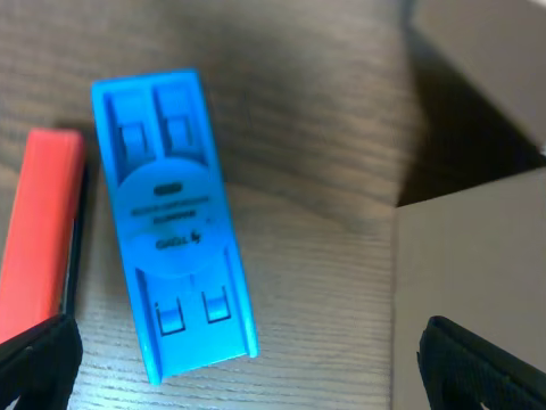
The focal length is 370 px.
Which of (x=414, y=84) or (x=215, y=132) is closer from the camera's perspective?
(x=215, y=132)

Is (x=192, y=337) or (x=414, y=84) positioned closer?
(x=192, y=337)

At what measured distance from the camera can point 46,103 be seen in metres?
0.184

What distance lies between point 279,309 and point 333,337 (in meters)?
0.034

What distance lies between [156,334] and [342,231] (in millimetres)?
114

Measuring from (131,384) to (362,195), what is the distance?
159 mm

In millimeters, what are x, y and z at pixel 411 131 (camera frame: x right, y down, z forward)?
(85, -46, 235)

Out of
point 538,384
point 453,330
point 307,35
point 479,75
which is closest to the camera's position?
point 538,384

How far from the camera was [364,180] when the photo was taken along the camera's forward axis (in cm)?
22.2

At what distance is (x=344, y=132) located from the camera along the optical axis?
0.734 feet

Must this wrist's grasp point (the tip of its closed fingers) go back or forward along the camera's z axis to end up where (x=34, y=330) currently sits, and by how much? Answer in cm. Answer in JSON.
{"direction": "back", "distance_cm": 1.7}

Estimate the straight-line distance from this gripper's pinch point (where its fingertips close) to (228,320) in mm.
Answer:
90

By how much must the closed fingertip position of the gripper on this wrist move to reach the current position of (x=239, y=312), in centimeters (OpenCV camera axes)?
(-0.9, 1.8, 8.3)

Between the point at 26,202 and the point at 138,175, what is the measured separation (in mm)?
46

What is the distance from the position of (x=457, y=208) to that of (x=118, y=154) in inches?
6.20

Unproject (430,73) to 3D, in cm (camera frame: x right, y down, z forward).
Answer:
(10.1, -8.5, 24.5)

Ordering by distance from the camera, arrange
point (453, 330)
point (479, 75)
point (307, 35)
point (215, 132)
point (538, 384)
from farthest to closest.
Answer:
point (307, 35) > point (215, 132) > point (479, 75) > point (453, 330) > point (538, 384)

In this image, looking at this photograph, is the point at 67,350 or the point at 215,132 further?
the point at 215,132

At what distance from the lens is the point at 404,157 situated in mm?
231

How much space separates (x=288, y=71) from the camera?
0.221 m

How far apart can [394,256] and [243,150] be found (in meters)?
0.106

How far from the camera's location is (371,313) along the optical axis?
0.692 feet

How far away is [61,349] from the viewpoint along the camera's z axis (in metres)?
0.084

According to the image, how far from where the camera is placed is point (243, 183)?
0.668 ft

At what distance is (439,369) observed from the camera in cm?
8.9

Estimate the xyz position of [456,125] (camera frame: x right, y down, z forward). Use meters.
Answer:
(0.117, -0.051, 0.244)

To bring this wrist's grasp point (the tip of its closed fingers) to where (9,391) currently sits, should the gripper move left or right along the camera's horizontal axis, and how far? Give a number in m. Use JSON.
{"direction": "left", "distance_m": 0.042}
